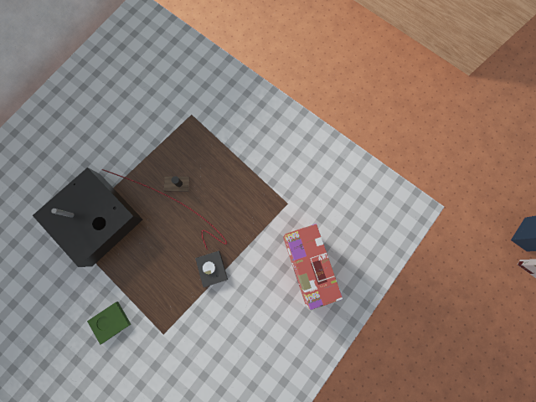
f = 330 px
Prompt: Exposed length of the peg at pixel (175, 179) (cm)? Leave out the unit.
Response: 3.7

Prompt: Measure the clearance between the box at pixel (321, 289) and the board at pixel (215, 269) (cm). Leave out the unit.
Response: 15.6

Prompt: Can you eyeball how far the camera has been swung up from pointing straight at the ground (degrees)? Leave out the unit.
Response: 11

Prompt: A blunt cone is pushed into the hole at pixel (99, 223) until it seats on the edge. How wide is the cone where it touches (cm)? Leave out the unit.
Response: 3.1

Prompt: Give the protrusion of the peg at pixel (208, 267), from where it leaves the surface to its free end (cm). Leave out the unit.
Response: 0.7

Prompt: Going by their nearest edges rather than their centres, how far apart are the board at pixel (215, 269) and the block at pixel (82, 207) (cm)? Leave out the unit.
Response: 16.3

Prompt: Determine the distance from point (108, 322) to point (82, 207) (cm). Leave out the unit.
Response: 27.0

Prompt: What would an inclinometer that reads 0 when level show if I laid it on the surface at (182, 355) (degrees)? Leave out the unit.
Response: 0

